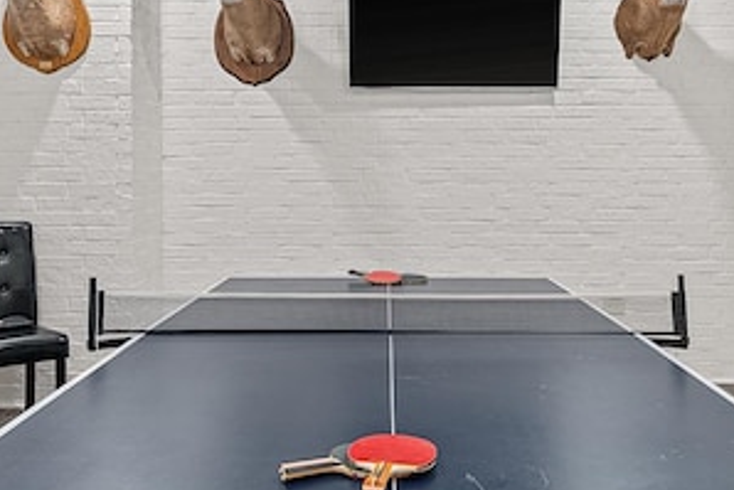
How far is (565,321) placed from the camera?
9.01 ft

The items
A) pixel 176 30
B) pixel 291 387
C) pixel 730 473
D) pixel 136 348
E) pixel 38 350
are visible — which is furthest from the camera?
pixel 176 30

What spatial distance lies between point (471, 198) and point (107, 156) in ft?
6.50

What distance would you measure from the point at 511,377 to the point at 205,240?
10.8 feet

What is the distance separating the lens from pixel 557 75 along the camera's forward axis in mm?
4906

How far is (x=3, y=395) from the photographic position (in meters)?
4.59

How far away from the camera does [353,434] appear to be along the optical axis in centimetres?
159

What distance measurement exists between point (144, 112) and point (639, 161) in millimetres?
2752

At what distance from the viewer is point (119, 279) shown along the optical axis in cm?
453

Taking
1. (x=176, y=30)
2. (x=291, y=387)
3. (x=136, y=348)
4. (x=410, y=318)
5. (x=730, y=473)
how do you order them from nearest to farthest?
(x=730, y=473), (x=291, y=387), (x=136, y=348), (x=410, y=318), (x=176, y=30)

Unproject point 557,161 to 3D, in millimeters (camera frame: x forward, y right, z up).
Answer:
(4956, 1087, 481)

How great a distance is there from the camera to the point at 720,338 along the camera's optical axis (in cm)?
503

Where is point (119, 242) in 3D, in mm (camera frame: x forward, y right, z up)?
(4495, -1245, 21)

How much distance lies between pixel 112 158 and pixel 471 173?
6.39 ft

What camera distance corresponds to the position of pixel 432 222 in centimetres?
500

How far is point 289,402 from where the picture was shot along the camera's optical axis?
1.81 metres

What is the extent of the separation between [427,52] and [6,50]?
2.21m

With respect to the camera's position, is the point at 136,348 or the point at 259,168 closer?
the point at 136,348

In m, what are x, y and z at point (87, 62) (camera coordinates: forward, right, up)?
(4.43, -1.41, 0.92)

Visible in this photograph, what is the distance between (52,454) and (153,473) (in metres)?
0.21

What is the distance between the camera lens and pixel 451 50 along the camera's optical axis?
4.88 meters

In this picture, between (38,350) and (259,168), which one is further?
(259,168)

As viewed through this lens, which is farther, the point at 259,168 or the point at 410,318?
the point at 259,168
